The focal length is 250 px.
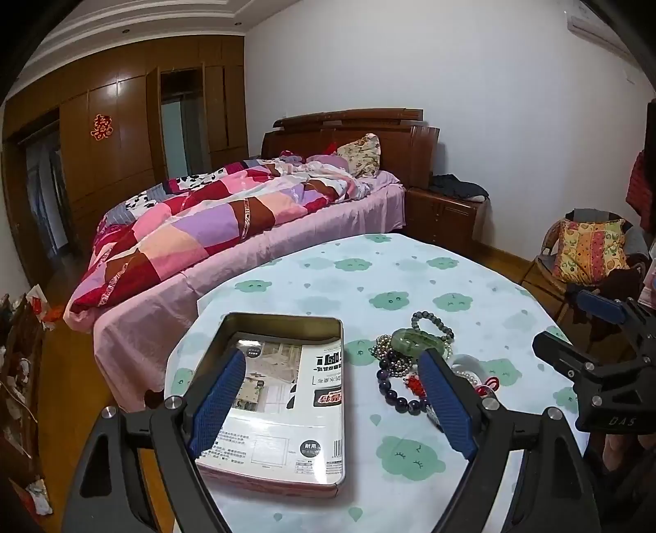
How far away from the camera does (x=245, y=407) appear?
23.5 cm

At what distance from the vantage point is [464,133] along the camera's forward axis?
144.3 centimetres

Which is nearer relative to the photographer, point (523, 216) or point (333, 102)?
point (523, 216)

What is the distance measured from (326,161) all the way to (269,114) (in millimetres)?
1806

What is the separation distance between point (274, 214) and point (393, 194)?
2.873 ft

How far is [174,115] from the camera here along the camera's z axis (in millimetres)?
2645

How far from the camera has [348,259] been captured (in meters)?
0.498

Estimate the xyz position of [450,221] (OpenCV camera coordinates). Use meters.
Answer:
(0.788, -0.402, 1.492)

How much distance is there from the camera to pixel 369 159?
1670mm

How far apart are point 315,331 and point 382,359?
0.300 feet

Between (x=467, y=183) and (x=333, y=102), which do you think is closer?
(x=467, y=183)

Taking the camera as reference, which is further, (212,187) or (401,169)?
(401,169)

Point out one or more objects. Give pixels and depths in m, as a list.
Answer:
- rectangular tin (283, 393): 0.256 m

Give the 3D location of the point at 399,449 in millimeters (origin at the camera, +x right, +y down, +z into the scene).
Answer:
(66, 160, 197)

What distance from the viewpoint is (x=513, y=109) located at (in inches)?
42.85

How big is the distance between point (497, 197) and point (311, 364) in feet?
6.221

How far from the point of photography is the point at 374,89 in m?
1.710

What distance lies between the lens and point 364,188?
4.815ft
